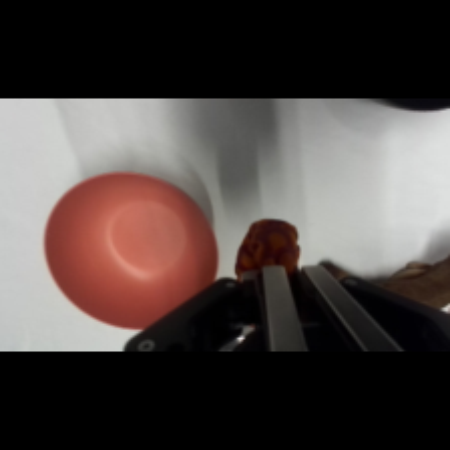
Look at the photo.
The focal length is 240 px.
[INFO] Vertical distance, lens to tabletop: 0.288 metres
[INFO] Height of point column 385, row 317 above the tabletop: 0.211 metres
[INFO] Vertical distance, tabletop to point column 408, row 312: 0.215 metres
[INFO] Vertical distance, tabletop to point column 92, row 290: 0.040 metres
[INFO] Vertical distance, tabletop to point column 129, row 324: 0.055 metres
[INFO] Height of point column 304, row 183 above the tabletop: 0.000 metres
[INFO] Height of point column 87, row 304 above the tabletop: 0.054 metres
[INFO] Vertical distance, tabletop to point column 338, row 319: 0.221 metres
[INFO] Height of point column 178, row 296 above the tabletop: 0.029 metres
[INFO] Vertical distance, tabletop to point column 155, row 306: 0.033 metres
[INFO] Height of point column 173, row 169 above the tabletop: 0.000 metres
